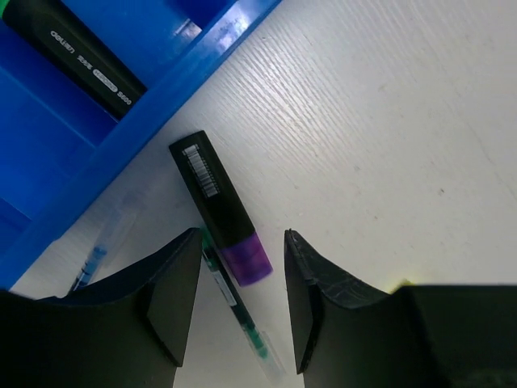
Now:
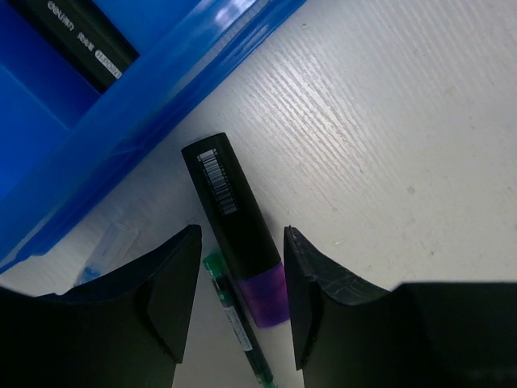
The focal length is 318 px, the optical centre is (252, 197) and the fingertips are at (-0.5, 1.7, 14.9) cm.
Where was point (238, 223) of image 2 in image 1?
[219, 203]
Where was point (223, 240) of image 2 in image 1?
[208, 217]
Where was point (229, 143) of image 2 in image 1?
[207, 139]
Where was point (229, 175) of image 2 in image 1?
[210, 165]
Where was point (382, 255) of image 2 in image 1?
[336, 221]
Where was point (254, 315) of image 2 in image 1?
[237, 276]
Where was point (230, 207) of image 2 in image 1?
[212, 190]
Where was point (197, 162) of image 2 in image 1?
[182, 156]
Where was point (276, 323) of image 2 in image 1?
[254, 281]
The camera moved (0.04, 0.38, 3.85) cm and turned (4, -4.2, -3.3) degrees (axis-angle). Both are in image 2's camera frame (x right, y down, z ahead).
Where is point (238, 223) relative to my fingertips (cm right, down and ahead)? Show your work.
Same point in image 1: (219, 203)
Lens distortion: small
Corrected for the turn = (219, 203) rotated by (-4, 4.2, 3.3) degrees = (241, 224)
Disparity in x = 241 - 238 = 3 px, too small to triangulate
Depth by eye ~ 15.9 cm
Right of the camera = (x - centre x) * depth / focal length = (238 - 252) * 15.9 / 318 = -0.7 cm
Down from the camera = (y - centre y) * depth / focal length = (223 - 197) * 15.9 / 318 = 1.3 cm
From the fingertips = (right, down, depth) - fingertips = (-0.7, 1.3, 15.9) - (-0.5, 1.7, 14.9) = (-0.2, -0.4, 1.0) cm
Is that point where the fingertips would close? maybe
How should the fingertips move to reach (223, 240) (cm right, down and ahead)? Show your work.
Same point in image 1: (208, 217)
Lens distortion: small
Corrected for the turn = (208, 217) rotated by (-4, 4.2, 3.3) degrees = (230, 237)
Disparity in x = 230 - 223 = 7 px, too small to triangulate
Depth by eye ~ 16.2 cm
Right of the camera = (x - centre x) * depth / focal length = (223 - 252) * 16.2 / 318 = -1.5 cm
Down from the camera = (y - centre y) * depth / focal length = (240 - 197) * 16.2 / 318 = 2.2 cm
From the fingertips = (right, down, depth) - fingertips = (-1.5, 2.2, 16.2) - (-0.5, 1.7, 14.9) = (-1.0, 0.5, 1.3) cm
Is that point where the fingertips would close? maybe
